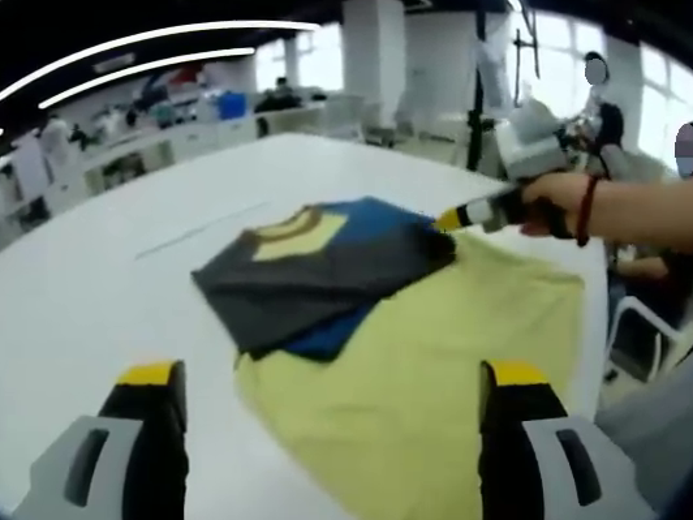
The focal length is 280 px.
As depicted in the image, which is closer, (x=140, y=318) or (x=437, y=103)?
(x=140, y=318)

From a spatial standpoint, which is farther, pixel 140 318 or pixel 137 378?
pixel 140 318

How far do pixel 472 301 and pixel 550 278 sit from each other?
0.141 metres

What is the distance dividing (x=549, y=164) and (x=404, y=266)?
0.658 ft

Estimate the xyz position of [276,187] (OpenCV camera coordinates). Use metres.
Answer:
(-0.146, -0.154, 0.558)

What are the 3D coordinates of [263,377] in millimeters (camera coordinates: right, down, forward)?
(-66, 97, 206)

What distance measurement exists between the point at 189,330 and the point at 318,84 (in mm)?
5620

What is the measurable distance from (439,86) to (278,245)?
15.613 ft

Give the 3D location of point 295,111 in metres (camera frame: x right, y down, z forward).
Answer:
(-0.498, -1.478, 2.446)

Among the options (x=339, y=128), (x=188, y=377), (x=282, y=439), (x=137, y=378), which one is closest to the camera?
(x=137, y=378)

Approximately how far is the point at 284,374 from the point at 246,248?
0.203 metres

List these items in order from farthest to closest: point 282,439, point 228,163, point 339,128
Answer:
1. point 339,128
2. point 228,163
3. point 282,439

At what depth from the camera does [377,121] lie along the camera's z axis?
11.335 feet

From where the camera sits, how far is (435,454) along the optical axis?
152mm

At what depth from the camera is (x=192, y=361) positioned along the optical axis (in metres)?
0.213

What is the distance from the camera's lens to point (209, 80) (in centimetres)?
446.0

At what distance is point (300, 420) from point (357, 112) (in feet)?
9.048

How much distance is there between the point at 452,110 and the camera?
151.56 inches

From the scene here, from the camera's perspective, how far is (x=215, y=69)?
4460 millimetres

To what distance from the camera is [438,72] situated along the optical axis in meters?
3.672

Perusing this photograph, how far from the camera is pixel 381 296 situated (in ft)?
0.940

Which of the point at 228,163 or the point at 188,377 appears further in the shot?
the point at 228,163

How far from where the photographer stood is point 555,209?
0.701 feet
